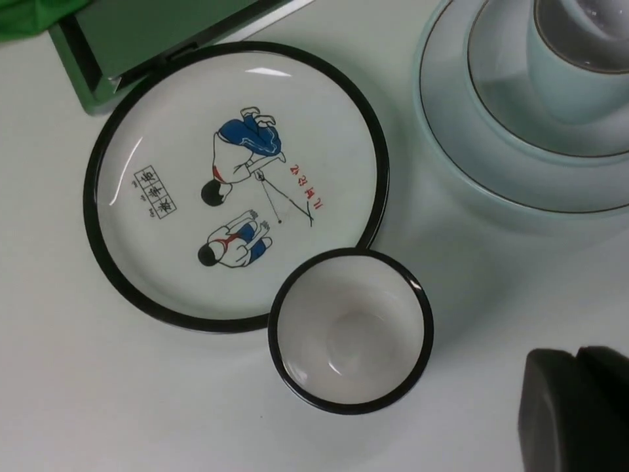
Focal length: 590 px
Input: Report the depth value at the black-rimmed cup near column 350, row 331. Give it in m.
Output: I'd say 0.331m.
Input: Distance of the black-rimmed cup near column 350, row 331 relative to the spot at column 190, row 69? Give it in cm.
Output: It comes to 20.3cm.
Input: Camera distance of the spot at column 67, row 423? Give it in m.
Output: I'd estimate 0.358m.
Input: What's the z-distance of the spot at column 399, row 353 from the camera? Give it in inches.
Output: It's about 11.8in away.
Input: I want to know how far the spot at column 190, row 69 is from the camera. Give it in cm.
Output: Depth: 39.7cm.
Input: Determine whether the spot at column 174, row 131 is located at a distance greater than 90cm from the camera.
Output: No.
